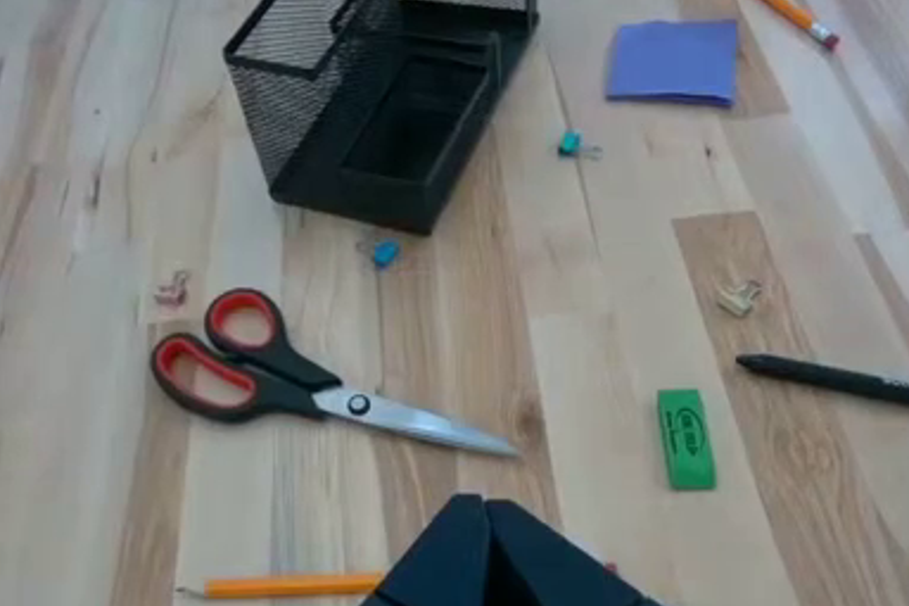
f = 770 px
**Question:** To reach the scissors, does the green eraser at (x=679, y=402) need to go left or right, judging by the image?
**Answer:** left

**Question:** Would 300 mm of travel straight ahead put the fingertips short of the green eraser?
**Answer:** nope

